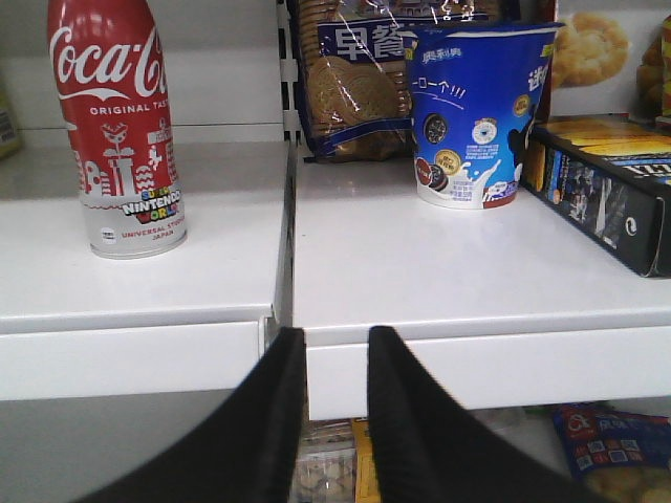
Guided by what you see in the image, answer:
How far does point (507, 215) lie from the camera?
0.317 metres

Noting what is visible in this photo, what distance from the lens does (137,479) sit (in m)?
0.063

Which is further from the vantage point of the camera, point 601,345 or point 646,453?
point 646,453

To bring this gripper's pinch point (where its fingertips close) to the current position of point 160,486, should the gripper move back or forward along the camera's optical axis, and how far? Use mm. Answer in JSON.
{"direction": "back", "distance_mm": 60}

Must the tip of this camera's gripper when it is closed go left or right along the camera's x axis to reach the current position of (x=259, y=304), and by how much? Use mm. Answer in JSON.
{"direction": "left", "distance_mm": 34}

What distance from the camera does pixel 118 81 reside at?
24.2 cm

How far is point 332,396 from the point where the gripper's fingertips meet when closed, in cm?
8.7

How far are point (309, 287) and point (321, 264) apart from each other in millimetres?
25

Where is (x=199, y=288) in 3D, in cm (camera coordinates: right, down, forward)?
(-6.4, 2.4, 24.3)

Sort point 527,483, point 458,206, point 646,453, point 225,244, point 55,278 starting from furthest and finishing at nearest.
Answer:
point 646,453
point 458,206
point 225,244
point 55,278
point 527,483

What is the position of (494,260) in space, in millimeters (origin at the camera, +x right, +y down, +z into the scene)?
(79, 12, 261)

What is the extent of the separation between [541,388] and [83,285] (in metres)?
0.209

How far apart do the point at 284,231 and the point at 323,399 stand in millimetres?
137

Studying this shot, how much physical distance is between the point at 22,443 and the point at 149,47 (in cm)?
50.0

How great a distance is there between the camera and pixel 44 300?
9.27 inches

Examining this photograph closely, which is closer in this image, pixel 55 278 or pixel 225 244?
pixel 55 278

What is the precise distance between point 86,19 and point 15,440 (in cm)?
51.2

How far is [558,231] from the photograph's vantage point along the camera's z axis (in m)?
0.292

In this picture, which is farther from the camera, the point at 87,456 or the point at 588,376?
the point at 87,456

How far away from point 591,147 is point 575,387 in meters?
0.158

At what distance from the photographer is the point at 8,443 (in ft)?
1.817

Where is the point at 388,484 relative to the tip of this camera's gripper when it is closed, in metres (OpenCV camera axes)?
(0.009, 0.013, -0.030)

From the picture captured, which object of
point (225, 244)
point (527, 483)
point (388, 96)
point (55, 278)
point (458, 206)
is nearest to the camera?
point (527, 483)

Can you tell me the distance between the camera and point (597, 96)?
0.463 m

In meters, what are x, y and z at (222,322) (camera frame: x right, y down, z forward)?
(-0.050, 0.038, 0.226)

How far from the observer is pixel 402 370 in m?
0.095

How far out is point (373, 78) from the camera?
426 millimetres
